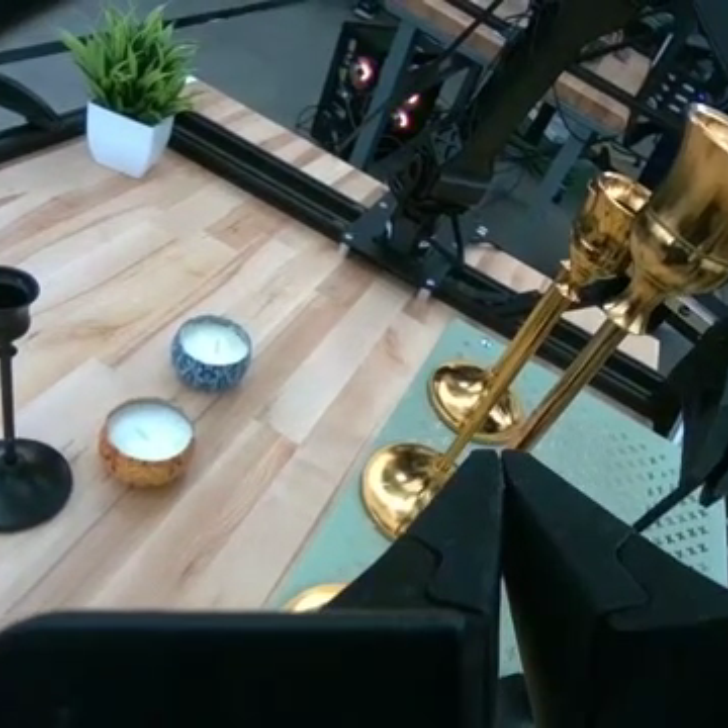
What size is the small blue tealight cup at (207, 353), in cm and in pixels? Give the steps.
True span ≈ 6.3 cm
Endpoints: (172, 353), (251, 353)
Apparent span = 251 - 172 = 79 px
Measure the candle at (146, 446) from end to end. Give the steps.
True span ≈ 6.5 cm
Endpoints: (146, 399), (146, 486)
Apparent span = 486 - 399 = 87 px
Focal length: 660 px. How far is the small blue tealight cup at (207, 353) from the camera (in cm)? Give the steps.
Distance = focal length * true span / apparent span = 660 * 6.3 / 79 = 52.6 cm
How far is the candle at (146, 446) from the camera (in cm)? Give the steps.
Distance = focal length * true span / apparent span = 660 * 6.5 / 87 = 49.3 cm
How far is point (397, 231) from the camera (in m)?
0.788
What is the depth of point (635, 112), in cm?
200.8
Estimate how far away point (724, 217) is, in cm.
12.6
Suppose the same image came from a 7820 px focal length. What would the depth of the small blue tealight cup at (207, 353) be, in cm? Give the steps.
Distance = focal length * true span / apparent span = 7820 * 6.3 / 79 = 623.6 cm
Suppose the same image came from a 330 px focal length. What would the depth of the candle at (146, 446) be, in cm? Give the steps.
Distance = focal length * true span / apparent span = 330 * 6.5 / 87 = 24.7 cm
